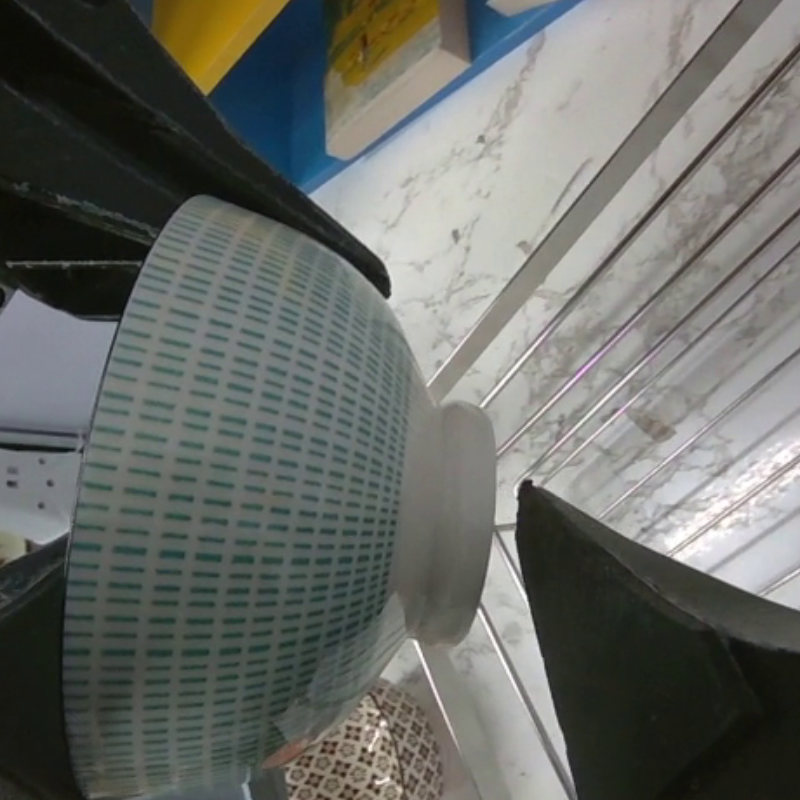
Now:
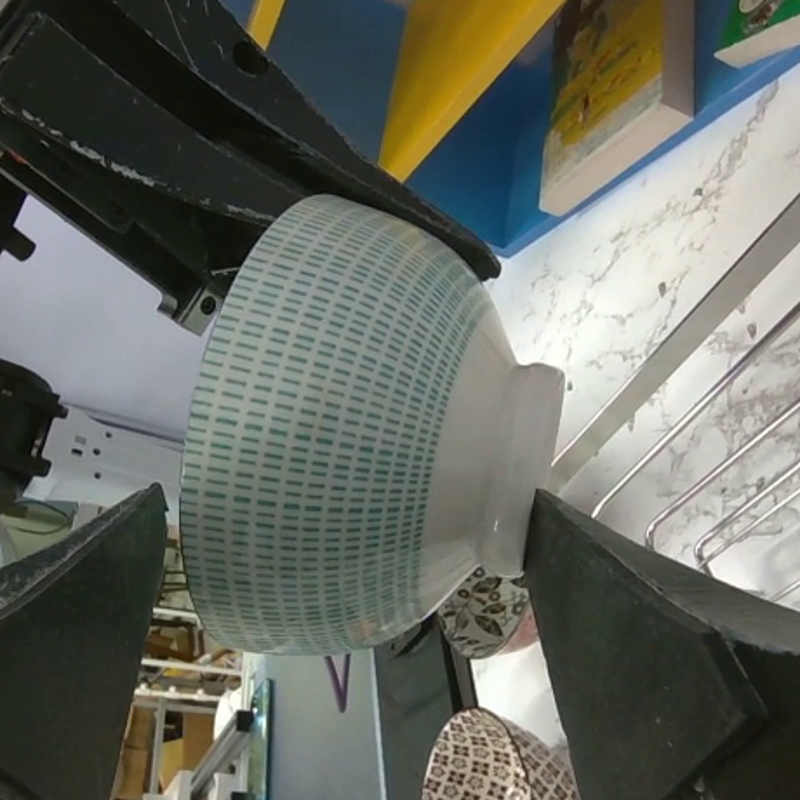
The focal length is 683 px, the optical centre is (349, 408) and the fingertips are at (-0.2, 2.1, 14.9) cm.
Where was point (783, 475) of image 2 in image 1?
[584, 414]
